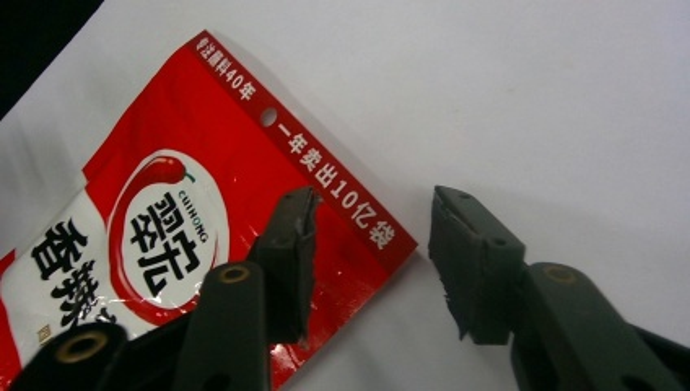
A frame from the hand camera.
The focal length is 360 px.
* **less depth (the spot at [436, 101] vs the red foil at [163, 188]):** The spot at [436, 101]
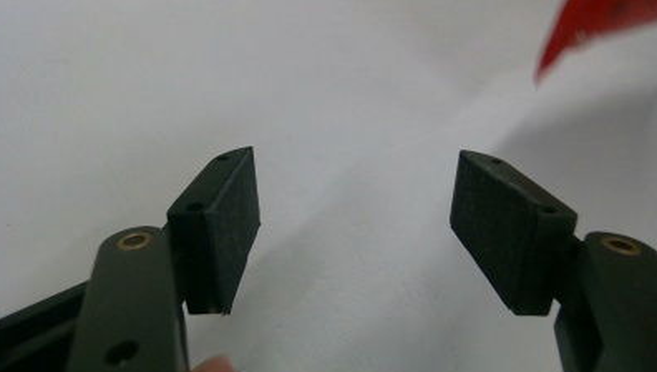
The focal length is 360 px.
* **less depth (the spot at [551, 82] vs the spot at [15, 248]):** The spot at [15, 248]
